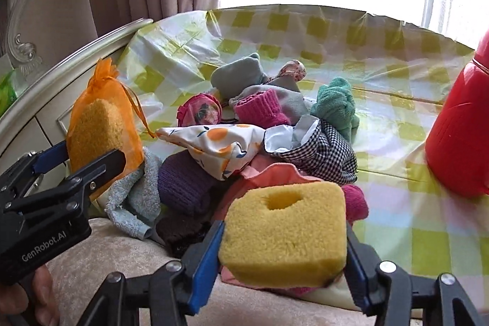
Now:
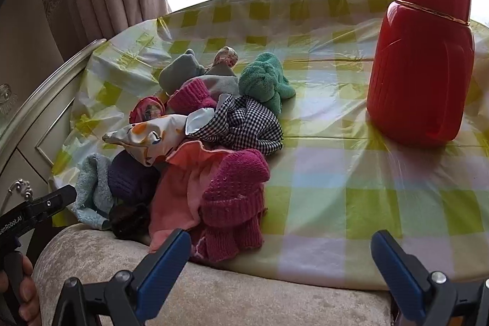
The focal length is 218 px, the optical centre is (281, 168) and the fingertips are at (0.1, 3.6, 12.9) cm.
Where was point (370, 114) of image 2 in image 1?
[428, 159]
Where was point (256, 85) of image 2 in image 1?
[338, 113]
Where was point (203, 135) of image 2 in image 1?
[291, 157]
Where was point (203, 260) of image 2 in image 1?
[283, 291]
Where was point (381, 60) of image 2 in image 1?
[452, 114]
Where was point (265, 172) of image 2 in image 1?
[367, 210]
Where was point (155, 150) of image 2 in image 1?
[235, 163]
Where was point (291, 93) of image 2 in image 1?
[357, 123]
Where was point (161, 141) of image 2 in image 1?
[244, 155]
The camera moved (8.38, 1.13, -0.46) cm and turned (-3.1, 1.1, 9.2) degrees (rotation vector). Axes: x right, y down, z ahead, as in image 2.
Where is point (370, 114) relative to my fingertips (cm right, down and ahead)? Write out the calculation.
Same point in image 1: (428, 159)
Lens distortion: too large to triangulate
Depth by eye ~ 27.6 cm
Right of the camera ~ 12.2 cm
Down from the camera ~ -7.4 cm
Offset = (right, down, depth) - fingertips = (12.2, -7.4, 27.6) - (0.1, 3.6, 12.9) = (12.1, -11.0, 14.7) cm
If I closed now, would that point be between the fingertips? no
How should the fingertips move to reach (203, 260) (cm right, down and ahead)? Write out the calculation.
Same point in image 1: (283, 291)
Lens distortion: too large to triangulate
Depth by eye ~ 17.6 cm
Right of the camera ~ -7.1 cm
Down from the camera ~ 8.4 cm
Offset = (right, down, depth) - fingertips = (-7.1, 8.4, 17.6) - (0.1, 3.6, 12.9) = (-7.2, 4.8, 4.7) cm
If I closed now, would that point be between the fingertips? no
